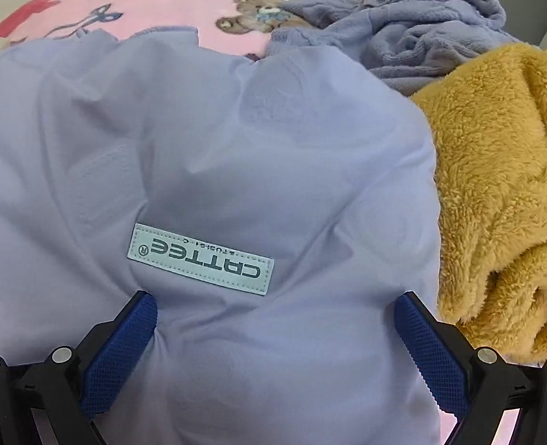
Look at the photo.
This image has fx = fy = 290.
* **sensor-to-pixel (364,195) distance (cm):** 12.6
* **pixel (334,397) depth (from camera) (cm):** 9.7
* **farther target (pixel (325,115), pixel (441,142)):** pixel (441,142)
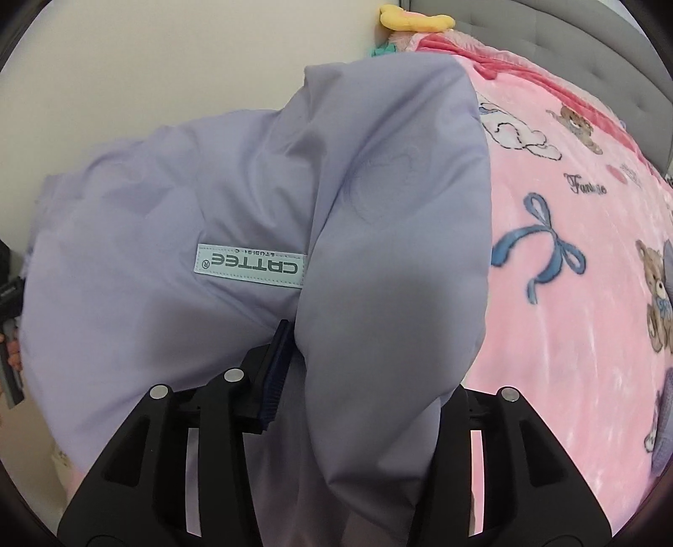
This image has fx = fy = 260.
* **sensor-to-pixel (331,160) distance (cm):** 10.1
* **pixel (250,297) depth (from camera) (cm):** 10.3
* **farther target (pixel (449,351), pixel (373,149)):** pixel (373,149)
